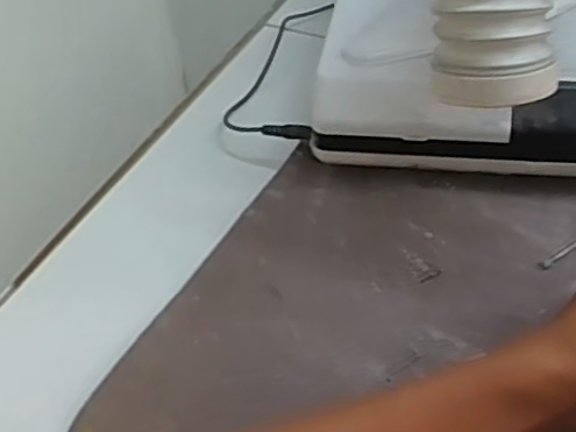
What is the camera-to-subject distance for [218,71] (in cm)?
58.4

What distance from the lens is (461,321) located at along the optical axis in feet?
1.291

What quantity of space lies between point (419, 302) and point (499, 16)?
6.22 inches

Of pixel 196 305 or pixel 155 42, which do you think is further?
pixel 155 42

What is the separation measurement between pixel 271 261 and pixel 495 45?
178 millimetres

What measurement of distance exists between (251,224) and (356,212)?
6.5 centimetres

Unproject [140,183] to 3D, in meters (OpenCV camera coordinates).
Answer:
(-0.102, -0.022, 0.521)

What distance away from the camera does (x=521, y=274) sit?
41.5cm

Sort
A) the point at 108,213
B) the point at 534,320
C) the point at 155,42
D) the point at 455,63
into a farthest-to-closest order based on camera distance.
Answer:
1. the point at 155,42
2. the point at 108,213
3. the point at 534,320
4. the point at 455,63

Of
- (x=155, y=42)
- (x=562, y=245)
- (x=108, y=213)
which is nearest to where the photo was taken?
(x=562, y=245)

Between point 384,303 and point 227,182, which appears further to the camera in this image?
point 227,182

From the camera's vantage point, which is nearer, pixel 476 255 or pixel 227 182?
pixel 476 255

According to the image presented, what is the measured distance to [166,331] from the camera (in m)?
0.408

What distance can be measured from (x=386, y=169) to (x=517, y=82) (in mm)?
152

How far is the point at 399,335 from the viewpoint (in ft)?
1.280

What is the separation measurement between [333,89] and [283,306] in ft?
0.461

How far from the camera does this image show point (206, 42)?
0.849m

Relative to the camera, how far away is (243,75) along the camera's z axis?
0.569 meters

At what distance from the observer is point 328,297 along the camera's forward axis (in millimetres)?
413

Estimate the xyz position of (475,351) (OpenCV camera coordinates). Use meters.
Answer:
(0.099, 0.072, 0.377)

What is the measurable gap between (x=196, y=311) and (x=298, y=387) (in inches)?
3.13

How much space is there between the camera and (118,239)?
0.521 m

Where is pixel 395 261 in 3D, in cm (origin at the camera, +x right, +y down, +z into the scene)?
(6.3, 2.7, 42.6)
